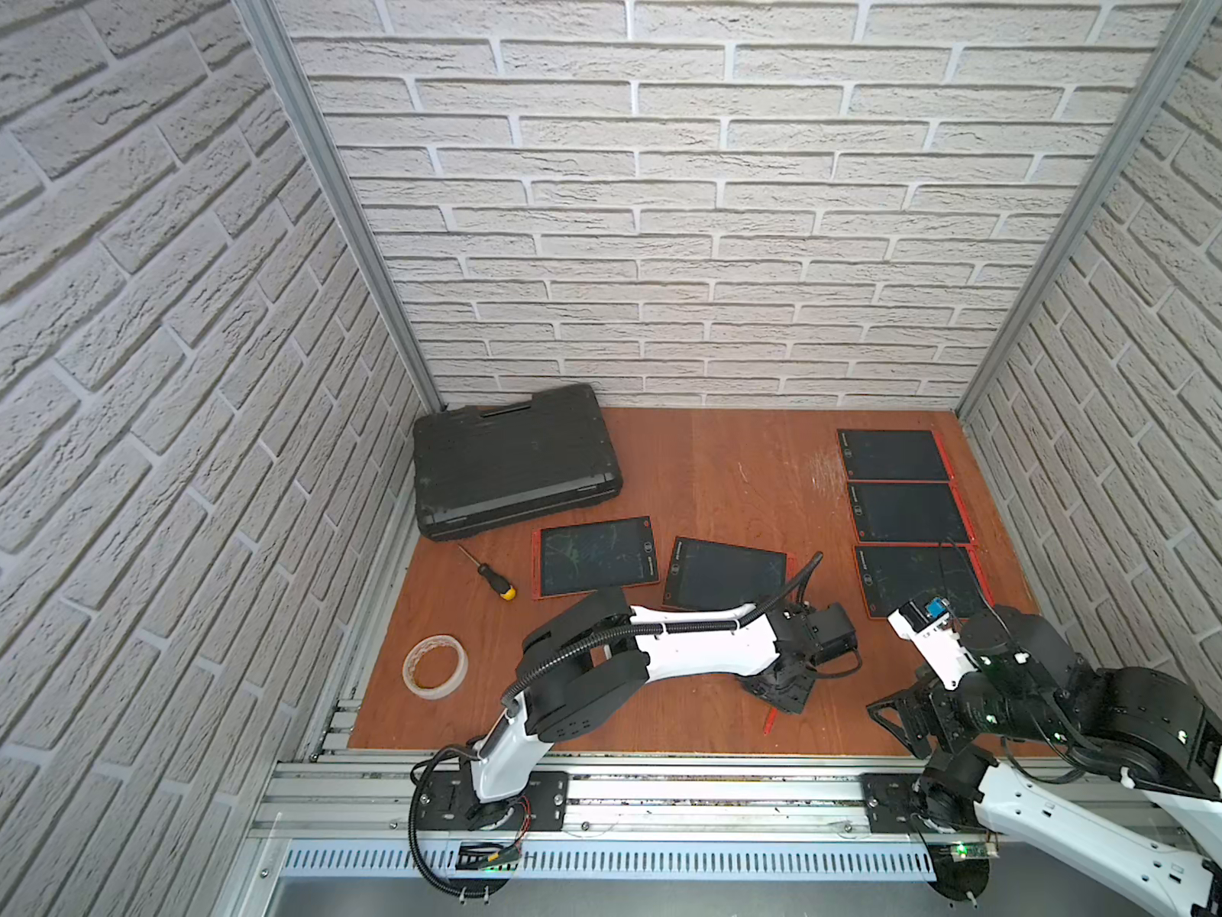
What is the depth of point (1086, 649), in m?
0.90
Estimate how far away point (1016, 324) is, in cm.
105.9
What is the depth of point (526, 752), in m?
0.56
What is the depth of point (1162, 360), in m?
0.76
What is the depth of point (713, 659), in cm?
54.0
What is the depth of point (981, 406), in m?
1.22
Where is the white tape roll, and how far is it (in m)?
(425, 643), 0.879 m
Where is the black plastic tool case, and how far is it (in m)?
(551, 451), 1.080 m
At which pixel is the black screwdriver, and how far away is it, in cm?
(507, 592), 93.3 cm
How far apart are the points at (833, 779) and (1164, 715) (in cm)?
47.8
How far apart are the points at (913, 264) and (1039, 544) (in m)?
0.56
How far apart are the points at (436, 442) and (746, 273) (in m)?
0.68
